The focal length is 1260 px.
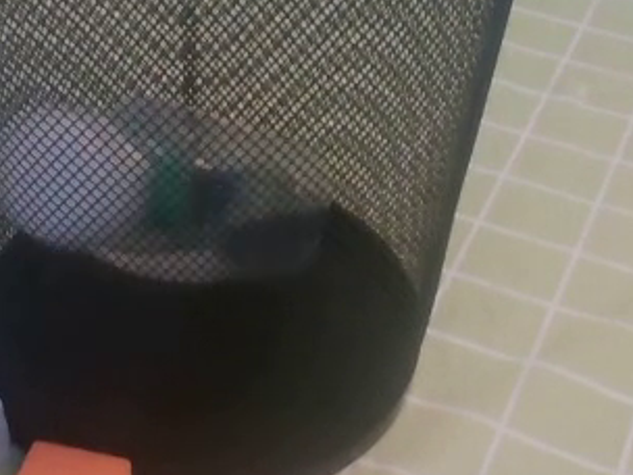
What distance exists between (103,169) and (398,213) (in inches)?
4.25

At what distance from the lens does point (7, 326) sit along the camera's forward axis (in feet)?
1.526

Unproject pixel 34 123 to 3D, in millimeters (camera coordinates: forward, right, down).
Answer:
(381, -85, -34)

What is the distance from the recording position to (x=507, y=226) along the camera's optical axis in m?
0.705

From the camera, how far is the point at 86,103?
369mm

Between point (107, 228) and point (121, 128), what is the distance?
46mm

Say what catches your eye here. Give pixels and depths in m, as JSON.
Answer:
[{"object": "wastebasket", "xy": [188, 40], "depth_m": 0.349}]

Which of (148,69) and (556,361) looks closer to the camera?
(148,69)

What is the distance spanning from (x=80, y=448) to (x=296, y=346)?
10.1 cm

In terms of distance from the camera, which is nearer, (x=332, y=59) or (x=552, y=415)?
(x=332, y=59)

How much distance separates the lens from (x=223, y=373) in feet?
1.538

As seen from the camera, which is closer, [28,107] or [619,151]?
[28,107]

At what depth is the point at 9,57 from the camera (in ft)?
1.192

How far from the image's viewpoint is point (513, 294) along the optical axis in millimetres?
660

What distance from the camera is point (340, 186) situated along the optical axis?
0.409m

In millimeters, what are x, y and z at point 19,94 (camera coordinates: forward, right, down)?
(374, -88, -42)

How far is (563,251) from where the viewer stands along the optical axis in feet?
2.259

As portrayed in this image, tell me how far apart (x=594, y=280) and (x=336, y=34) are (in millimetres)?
353
